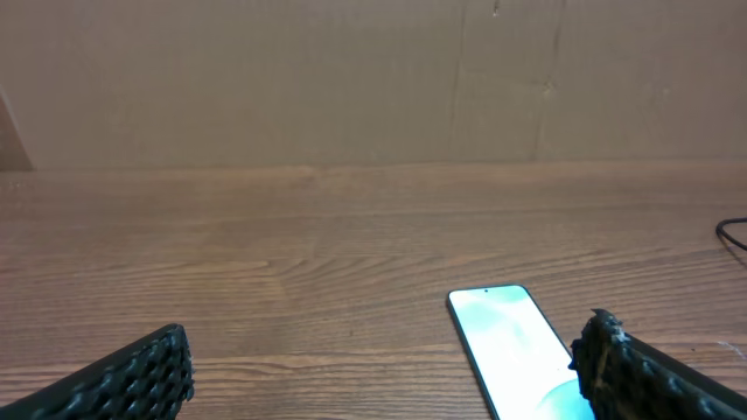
| gripper tip distance to the phone | 24.0 cm |
